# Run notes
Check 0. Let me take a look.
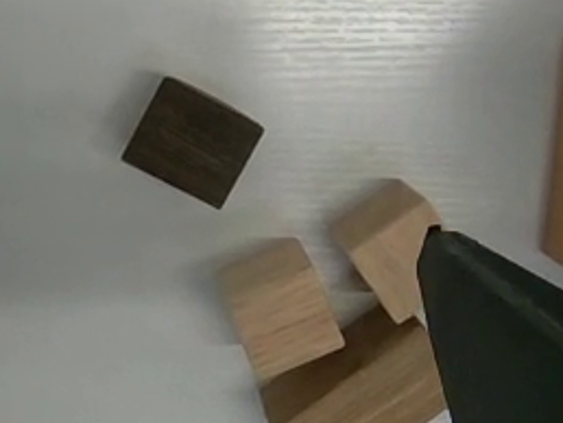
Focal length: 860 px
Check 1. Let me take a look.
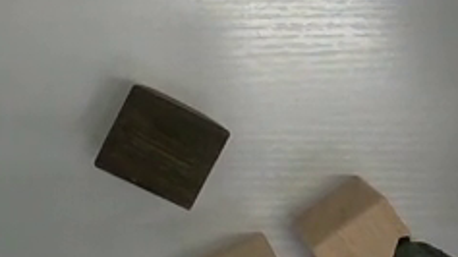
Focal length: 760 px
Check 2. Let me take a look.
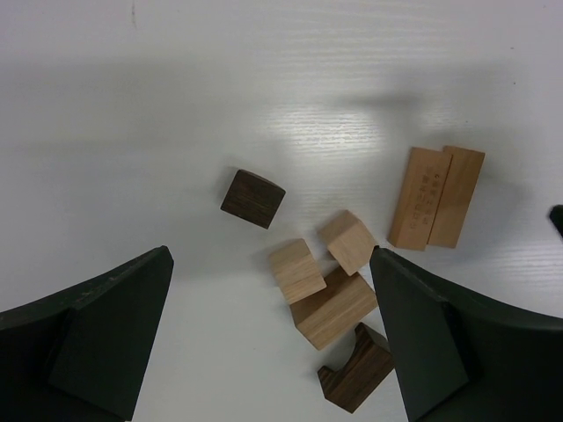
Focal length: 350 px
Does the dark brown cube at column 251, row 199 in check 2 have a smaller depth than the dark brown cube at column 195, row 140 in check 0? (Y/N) Y.
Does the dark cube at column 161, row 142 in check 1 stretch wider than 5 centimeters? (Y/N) N.
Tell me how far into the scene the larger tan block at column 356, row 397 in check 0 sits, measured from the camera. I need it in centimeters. 27.0
